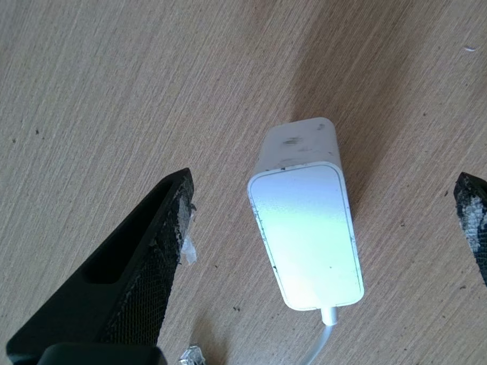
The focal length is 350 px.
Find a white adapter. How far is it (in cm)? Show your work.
Position in the image: (296, 186)
Opposite edges: (261, 233), (350, 216)
Size in pixels = √((350 - 261)² + (233 - 216)²) = 91 px
Physical size ≈ 2.7 cm
Depth = focal length · physical size / size in pixels = 350 · 2.7 / 91 = 10.4 cm
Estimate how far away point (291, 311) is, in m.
0.164
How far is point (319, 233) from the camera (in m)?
0.105
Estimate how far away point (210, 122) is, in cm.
15.9
